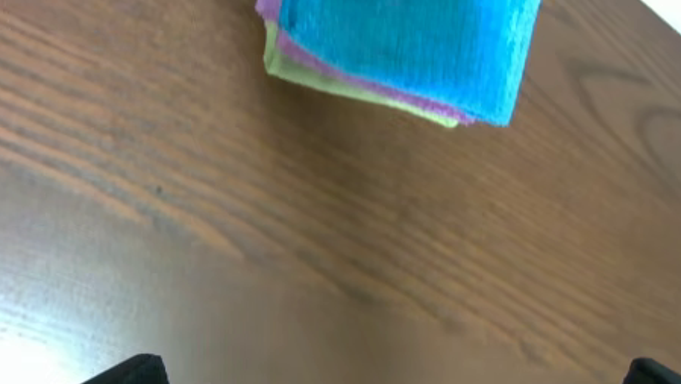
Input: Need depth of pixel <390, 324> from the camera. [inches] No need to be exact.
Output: 14 inches
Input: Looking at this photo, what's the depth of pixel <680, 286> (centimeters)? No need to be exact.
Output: 47 centimeters
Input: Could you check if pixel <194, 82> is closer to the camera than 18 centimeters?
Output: No
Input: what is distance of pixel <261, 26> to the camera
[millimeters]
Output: 332 millimeters
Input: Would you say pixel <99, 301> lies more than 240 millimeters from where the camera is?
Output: Yes
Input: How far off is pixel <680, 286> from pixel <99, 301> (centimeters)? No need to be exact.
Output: 52 centimeters
